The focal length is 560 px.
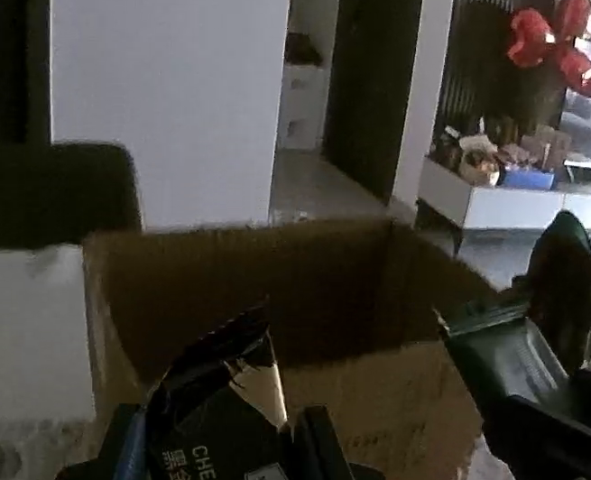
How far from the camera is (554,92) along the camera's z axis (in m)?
2.509

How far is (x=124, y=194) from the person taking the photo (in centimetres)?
66.6

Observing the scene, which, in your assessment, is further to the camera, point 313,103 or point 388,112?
point 313,103

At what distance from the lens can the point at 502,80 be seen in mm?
2570

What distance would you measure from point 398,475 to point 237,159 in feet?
4.054

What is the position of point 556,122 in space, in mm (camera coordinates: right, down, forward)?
(1374, -625, 2640)

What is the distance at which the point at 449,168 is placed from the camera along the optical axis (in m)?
2.419

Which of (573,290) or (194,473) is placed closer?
(194,473)

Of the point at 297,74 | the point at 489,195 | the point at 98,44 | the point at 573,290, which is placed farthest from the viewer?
the point at 297,74

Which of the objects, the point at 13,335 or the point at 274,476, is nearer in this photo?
the point at 274,476

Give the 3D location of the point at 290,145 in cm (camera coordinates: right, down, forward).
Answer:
(-2.9, -63.0, 368.7)

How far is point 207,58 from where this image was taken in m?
1.325

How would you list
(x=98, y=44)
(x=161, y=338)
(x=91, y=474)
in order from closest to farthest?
(x=91, y=474) → (x=161, y=338) → (x=98, y=44)

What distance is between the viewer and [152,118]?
133.8 centimetres

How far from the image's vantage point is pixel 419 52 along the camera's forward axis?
8.624 ft

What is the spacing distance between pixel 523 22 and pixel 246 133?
1.707m

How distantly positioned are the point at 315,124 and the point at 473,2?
153.1 cm

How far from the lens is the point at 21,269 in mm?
555

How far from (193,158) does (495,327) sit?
132.7cm

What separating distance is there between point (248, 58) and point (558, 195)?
1808mm

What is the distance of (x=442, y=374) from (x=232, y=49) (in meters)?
1.214

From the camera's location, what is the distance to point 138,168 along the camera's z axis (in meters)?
1.379

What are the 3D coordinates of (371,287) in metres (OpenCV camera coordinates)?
(0.059, 0.036, 0.429)
